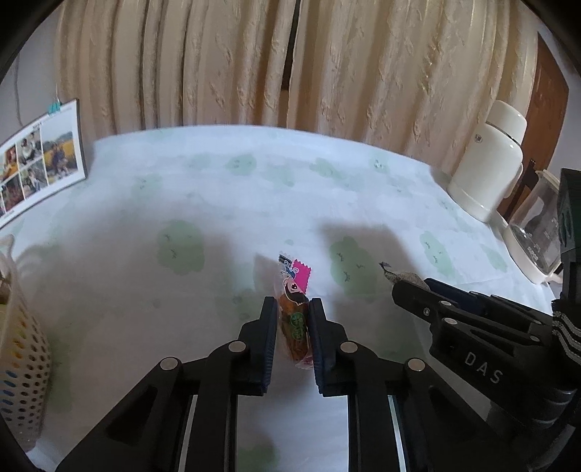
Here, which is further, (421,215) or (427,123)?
(427,123)

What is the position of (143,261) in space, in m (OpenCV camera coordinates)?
(-0.125, 0.013, 0.160)

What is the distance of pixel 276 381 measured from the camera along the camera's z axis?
11.6cm

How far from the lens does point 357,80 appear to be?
0.635 metres

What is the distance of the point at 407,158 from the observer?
39.1cm

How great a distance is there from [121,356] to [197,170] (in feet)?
0.804

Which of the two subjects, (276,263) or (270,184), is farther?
(270,184)

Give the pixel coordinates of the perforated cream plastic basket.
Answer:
[21, 348]

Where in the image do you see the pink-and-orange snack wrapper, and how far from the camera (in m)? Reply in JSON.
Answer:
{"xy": [295, 309], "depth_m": 0.115}

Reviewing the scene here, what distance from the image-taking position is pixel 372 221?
246 millimetres

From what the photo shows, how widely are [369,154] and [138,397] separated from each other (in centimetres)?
43.3

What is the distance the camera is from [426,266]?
208 mm

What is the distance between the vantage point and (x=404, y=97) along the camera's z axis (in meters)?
0.671

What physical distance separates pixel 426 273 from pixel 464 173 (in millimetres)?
292

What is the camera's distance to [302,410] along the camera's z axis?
105 millimetres

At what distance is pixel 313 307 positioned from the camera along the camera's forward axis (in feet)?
0.349

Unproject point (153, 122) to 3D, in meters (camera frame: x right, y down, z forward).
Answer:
(-0.511, -0.456, 0.617)

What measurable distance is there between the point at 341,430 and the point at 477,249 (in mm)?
317

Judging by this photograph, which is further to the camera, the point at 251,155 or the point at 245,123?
the point at 245,123
